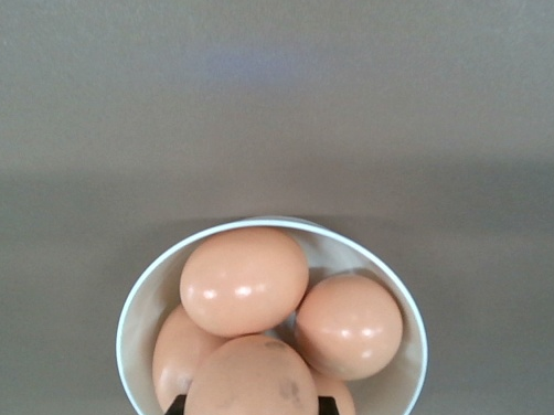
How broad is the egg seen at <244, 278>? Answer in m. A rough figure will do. 0.05 m
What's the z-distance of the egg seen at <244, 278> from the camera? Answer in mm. 145 mm
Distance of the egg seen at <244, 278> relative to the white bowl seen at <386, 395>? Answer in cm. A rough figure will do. 8 cm
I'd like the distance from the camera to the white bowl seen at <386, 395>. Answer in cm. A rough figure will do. 18 cm
